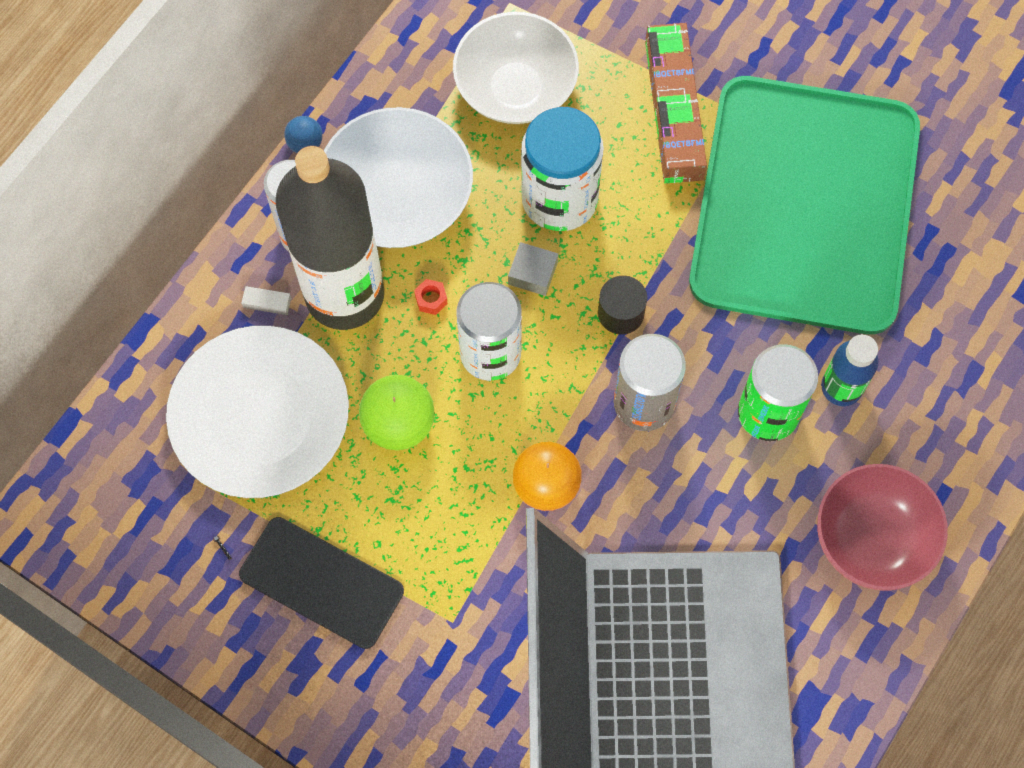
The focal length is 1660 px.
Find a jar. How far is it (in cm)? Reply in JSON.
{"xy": [561, 168], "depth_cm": 171.9}
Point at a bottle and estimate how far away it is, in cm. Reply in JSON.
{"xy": [331, 239], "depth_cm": 159.2}
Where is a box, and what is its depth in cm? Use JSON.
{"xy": [675, 103], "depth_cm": 185.9}
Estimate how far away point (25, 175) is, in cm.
163.6
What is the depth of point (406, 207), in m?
1.853
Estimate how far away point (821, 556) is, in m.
1.721
